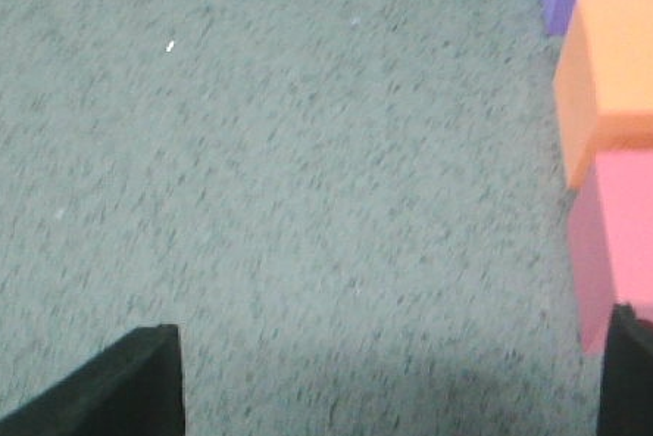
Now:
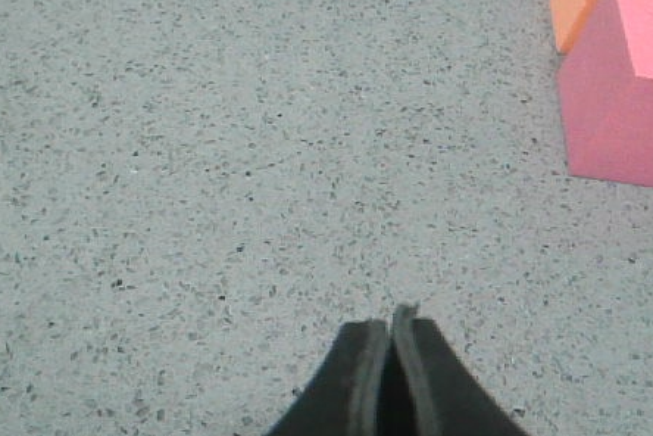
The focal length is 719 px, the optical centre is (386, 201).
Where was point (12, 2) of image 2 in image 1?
[24, 249]
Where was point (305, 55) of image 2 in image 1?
[299, 251]
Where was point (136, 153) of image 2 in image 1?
hidden
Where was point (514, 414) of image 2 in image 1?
out of view
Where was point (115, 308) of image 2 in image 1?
out of view
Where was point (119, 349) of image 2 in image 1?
out of view
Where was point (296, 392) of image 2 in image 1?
out of view
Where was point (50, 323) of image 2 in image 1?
out of view
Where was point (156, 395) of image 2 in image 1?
out of view
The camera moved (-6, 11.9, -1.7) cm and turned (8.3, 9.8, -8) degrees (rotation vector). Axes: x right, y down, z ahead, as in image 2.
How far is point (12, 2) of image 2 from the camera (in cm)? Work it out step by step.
Match in image 1: (24, 249)
Lens distortion: small
Corrected for the turn = (24, 249) rotated by (-8.3, -9.8, 8) degrees = (-166, 299)
Parallax in y = 299 - 2 = 297 px
Pixels from centre = 299 - 201 = 98 px
Depth = (focal length · move down - pixels from centre · move ahead) / parallax = (719 · 11.9 - 98 · (-1.7)) / 297 = (8556.1 - (-166.6)) / 297 = 8722.7 / 297 = 29.4 cm
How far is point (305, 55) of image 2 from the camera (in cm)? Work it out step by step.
Match in image 1: (299, 251)
Lens distortion: small
Corrected for the turn = (299, 251) rotated by (-8.3, -9.8, 8) degrees = (153, 339)
Parallax in y = 339 - 55 = 284 px
Pixels from centre = 339 - 201 = 138 px
Depth = (focal length · move down - pixels from centre · move ahead) / parallax = (719 · 11.9 - 138 · (-1.7)) / 284 = (8556.1 - (-234.6)) / 284 = 8790.7 / 284 = 31.0 cm
